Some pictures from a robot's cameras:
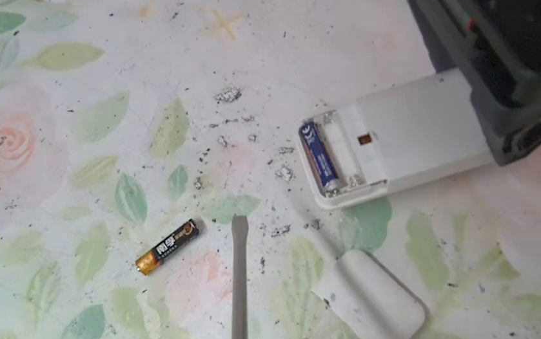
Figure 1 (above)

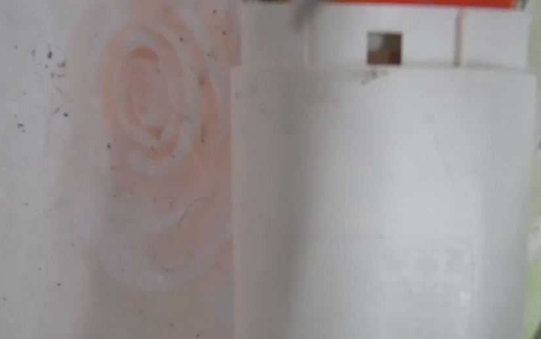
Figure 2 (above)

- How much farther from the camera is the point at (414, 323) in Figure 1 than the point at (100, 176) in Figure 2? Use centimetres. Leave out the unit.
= 8.5
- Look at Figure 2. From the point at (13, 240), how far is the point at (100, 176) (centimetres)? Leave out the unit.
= 4.1
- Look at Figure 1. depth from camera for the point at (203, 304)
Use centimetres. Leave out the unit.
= 24.3
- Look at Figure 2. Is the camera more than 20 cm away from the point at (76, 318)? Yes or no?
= No
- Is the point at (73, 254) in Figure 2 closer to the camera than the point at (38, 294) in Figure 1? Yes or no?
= Yes
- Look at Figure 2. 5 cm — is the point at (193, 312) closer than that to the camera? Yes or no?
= No
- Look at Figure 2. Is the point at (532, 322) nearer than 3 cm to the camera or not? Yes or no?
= No
